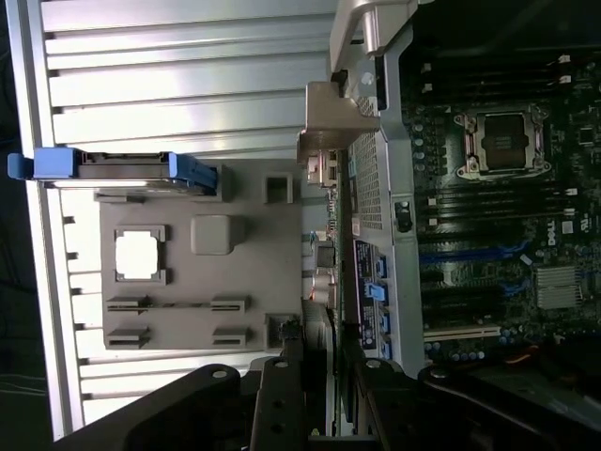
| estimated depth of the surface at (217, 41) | 40 cm |
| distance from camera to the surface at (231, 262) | 40 cm |
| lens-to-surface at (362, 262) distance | 40 cm |
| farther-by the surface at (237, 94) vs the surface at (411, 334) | 16 cm |
